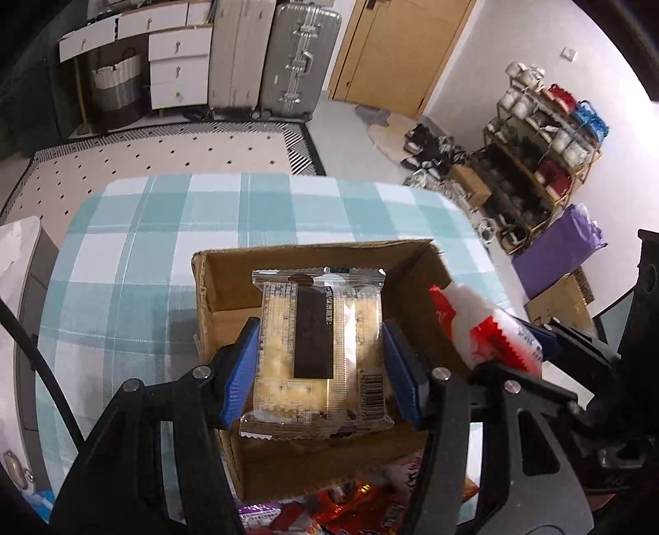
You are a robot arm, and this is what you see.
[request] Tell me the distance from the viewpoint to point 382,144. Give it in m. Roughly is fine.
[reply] Close to 1.50 metres.
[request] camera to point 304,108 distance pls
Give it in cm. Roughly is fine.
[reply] It's 134 centimetres away.
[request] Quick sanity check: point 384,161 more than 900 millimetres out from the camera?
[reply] Yes.
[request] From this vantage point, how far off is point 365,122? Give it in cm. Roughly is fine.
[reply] Maybe 167 centimetres.
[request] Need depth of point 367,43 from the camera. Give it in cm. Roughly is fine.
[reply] Around 140 centimetres.
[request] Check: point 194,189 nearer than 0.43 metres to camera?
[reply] Yes.
